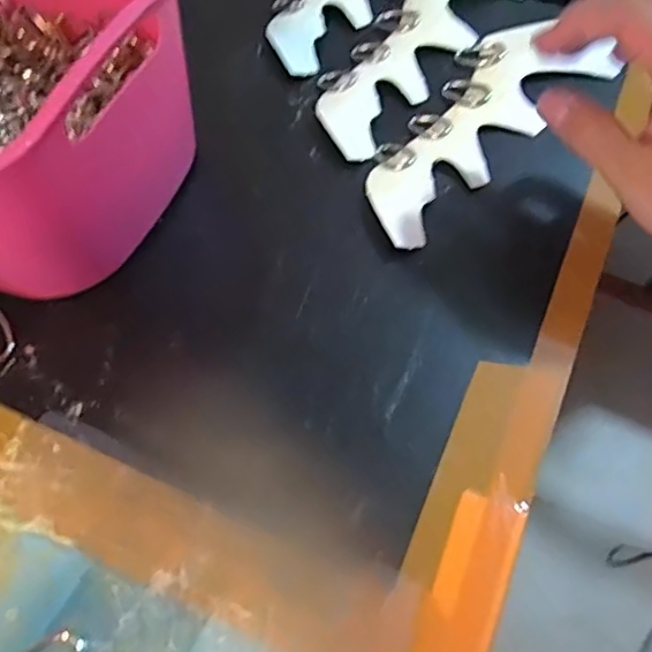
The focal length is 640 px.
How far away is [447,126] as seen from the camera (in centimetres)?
40.8

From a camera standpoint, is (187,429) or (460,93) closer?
(187,429)

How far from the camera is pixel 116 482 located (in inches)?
12.47

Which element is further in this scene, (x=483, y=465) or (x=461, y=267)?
(x=461, y=267)

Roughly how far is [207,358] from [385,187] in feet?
0.480

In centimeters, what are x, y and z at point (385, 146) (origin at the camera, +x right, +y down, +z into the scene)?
(3.8, -11.3, 40.5)

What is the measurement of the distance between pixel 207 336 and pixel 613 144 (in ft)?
0.748

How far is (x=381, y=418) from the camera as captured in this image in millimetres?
328

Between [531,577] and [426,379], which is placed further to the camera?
[531,577]

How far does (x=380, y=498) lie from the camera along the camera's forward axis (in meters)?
0.307

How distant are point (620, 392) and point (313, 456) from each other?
0.934m

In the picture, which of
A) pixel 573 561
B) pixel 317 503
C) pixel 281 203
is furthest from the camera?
pixel 573 561

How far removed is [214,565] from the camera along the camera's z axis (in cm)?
29.5

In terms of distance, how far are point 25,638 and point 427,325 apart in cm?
24.0

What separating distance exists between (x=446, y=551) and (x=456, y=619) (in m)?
0.028

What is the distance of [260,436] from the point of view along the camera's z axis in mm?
325

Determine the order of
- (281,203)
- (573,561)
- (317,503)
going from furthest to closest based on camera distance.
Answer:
1. (573,561)
2. (281,203)
3. (317,503)

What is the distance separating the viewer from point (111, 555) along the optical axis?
0.299m

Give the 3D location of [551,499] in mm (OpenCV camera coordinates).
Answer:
(355, 273, 1004)

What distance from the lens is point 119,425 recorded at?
0.331 m

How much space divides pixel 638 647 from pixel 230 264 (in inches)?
34.57

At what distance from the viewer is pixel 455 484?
1.008 ft

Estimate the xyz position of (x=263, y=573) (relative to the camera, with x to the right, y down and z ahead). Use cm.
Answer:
(-2.8, 11.1, 29.3)
